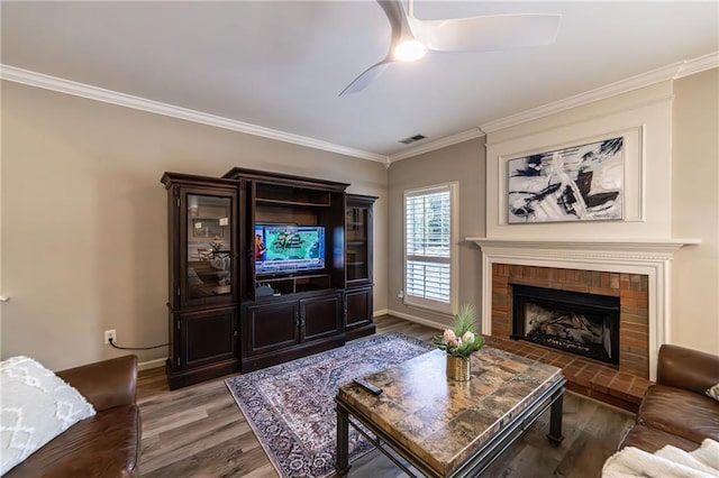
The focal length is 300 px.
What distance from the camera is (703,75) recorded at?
2.30 metres

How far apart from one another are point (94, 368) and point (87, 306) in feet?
4.88

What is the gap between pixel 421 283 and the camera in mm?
4398

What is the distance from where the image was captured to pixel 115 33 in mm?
1963

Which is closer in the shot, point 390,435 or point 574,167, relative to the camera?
point 390,435

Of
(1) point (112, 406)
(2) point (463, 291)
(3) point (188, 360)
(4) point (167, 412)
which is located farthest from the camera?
(2) point (463, 291)

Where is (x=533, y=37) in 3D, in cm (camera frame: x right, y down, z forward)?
(86, -100, 147)

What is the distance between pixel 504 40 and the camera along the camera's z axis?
4.92 ft

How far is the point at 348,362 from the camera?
3.07 metres

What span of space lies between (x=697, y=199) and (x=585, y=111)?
3.76 feet

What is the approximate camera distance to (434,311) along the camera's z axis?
422 cm

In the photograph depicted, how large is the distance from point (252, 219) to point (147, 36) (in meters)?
1.57

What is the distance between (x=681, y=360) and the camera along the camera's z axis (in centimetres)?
181

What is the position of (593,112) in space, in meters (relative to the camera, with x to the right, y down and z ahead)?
(2.20, -1.19, 2.79)

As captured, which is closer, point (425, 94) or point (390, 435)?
point (390, 435)

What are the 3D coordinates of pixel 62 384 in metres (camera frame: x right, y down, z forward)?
(-1.43, 0.70, 1.43)

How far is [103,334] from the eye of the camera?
9.04ft

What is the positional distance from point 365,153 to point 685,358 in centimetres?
398

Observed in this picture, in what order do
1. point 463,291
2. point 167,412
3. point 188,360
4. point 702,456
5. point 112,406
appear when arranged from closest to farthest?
point 702,456 < point 112,406 < point 167,412 < point 188,360 < point 463,291

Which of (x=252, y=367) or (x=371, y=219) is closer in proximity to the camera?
(x=252, y=367)

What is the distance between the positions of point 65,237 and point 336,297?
259cm

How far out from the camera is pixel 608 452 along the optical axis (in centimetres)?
183

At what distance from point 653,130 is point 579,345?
206cm
